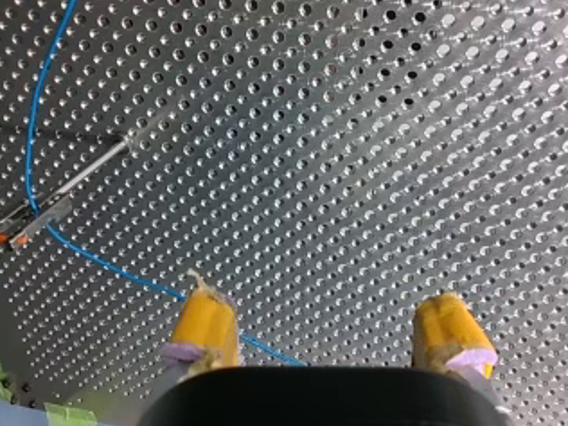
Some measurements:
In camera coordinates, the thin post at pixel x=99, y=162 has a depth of 44.7 cm.
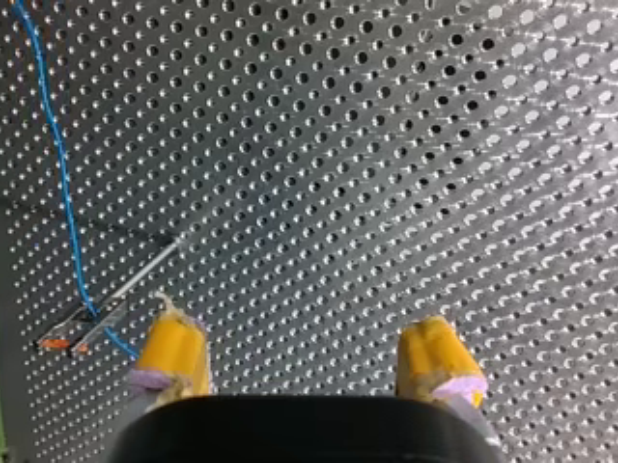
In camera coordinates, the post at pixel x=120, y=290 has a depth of 43.1 cm.
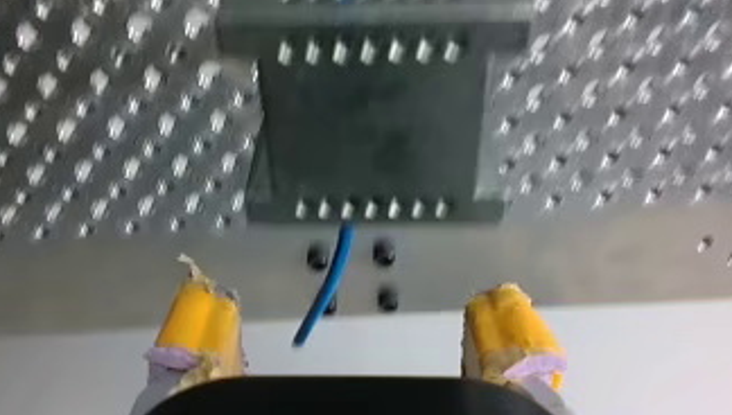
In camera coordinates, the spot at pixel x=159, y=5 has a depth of 23.1 cm.
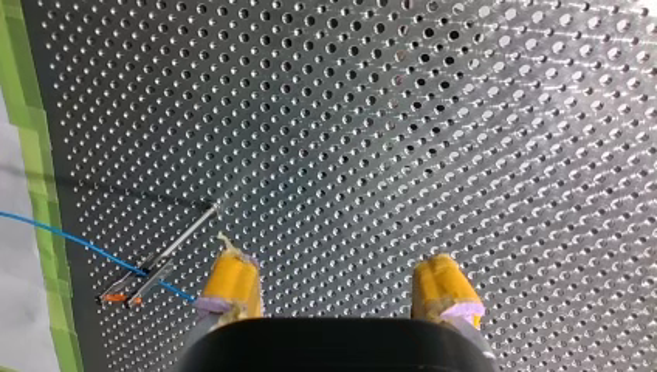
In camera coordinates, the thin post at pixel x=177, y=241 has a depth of 43.9 cm.
